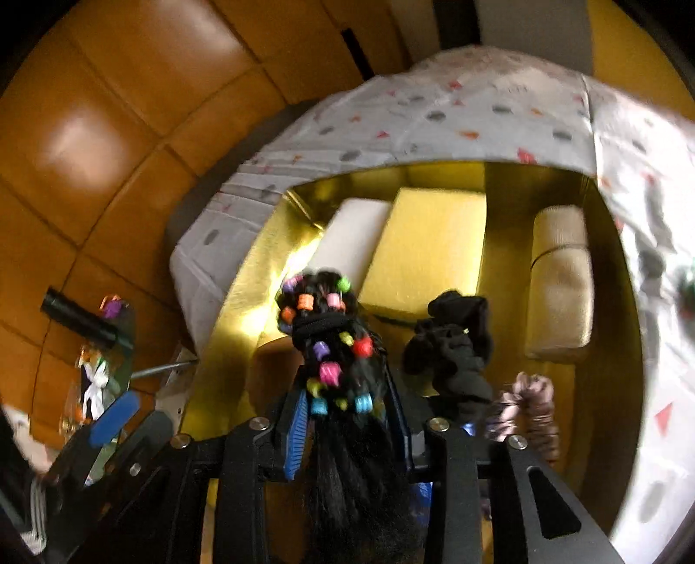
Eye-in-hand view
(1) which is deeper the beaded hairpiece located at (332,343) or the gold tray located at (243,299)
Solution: The gold tray.
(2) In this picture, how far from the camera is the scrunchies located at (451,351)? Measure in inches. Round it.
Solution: 4 in.
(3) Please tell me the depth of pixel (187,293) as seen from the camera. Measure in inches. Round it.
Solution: 13 in.
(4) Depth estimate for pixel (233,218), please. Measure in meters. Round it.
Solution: 0.37 m.
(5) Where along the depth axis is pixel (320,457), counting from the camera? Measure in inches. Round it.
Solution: 3 in.
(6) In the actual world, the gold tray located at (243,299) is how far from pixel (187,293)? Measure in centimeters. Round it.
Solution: 19 cm.
